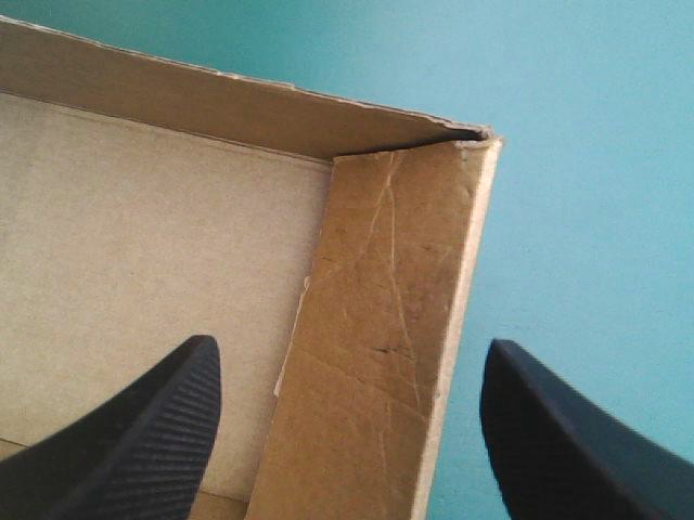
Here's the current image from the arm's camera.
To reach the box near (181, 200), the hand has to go left.
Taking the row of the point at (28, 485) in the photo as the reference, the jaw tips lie above it.
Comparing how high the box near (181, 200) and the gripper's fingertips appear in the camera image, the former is higher.
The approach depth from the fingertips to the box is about 16cm.
